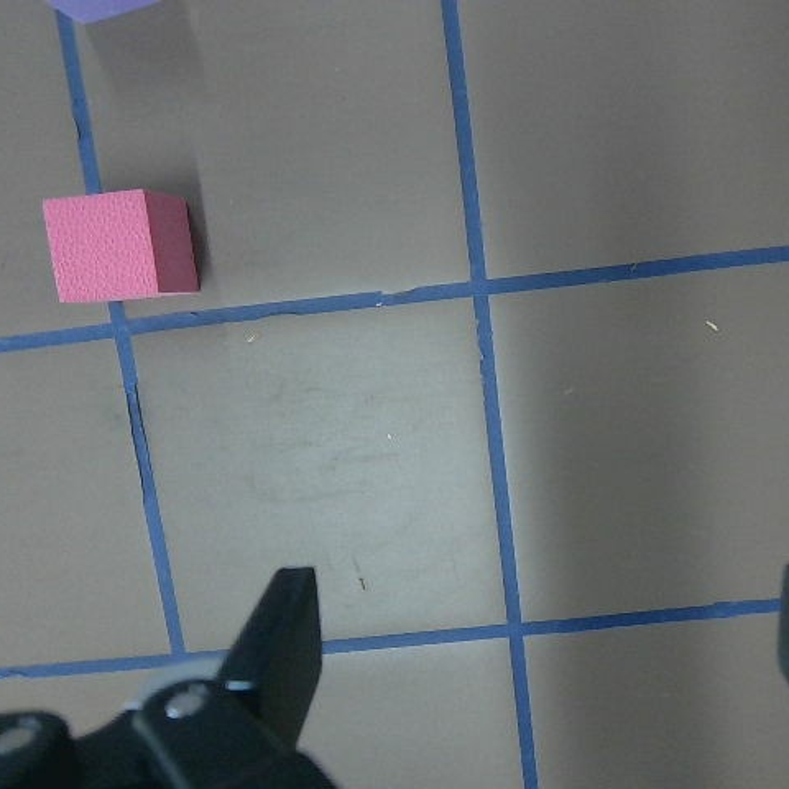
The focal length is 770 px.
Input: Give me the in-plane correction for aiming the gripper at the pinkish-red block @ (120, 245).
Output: left: 234 millimeters, then up: 62 millimeters
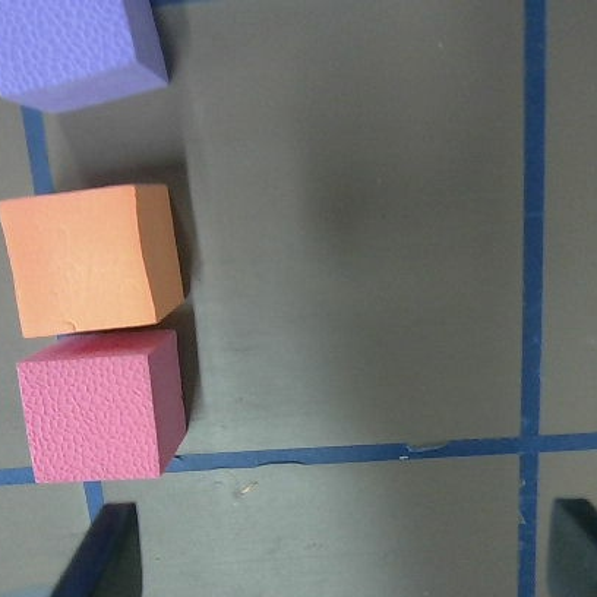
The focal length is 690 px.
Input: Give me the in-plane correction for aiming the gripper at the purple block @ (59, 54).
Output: left: 107 millimeters, then up: 128 millimeters
